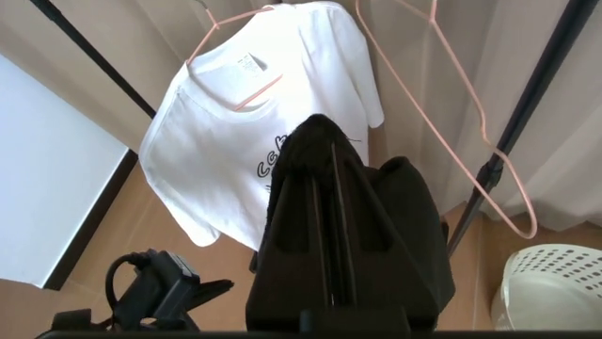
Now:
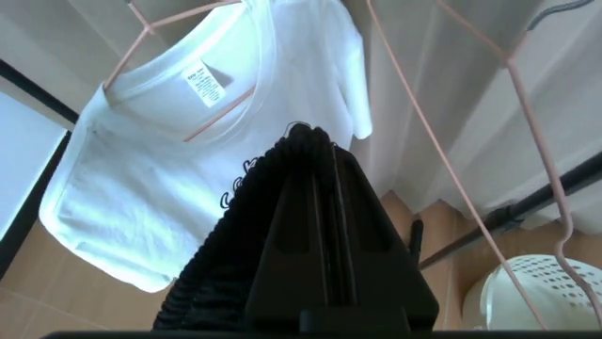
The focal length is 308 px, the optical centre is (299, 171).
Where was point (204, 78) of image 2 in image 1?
[248, 62]
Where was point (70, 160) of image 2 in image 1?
[162, 112]
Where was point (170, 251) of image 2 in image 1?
[219, 204]
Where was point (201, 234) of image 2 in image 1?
[241, 194]
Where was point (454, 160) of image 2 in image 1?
[466, 152]
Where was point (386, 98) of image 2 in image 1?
[395, 93]
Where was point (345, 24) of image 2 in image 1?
[350, 27]
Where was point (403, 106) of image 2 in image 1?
[412, 102]
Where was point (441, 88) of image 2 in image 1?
[441, 82]
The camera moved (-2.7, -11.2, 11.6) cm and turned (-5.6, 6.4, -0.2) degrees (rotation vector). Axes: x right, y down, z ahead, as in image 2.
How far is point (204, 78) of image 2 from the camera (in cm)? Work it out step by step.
Match in image 1: (248, 62)
Lens distortion: small
With the camera's turn undone = (248, 62) rotated by (5.6, -6.4, 0.2) degrees = (209, 23)
Parallax in y = 23 − 78 = -55 px
Pixels from centre = 23 − 171 = -148 px
Depth = (focal length × move down − pixels from centre × move ahead) / parallax = (308 × (-11.2) − (-148) × 11.6) / (-55) = (-3449.6 − (-1716.8)) / (-55) = -1732.8 / (-55) = 31.5 cm
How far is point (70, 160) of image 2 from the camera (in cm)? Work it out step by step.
Match in image 1: (162, 112)
Lens distortion: small
With the camera's turn undone = (162, 112) rotated by (5.6, -6.4, 0.2) degrees = (115, 75)
Parallax in y = 75 − 160 = -85 px
Pixels from centre = 75 − 171 = -96 px
Depth = (focal length × move down − pixels from centre × move ahead) / parallax = (308 × (-11.2) − (-96) × 11.6) / (-85) = (-3449.6 − (-1113.6)) / (-85) = -2336 / (-85) = 27.5 cm
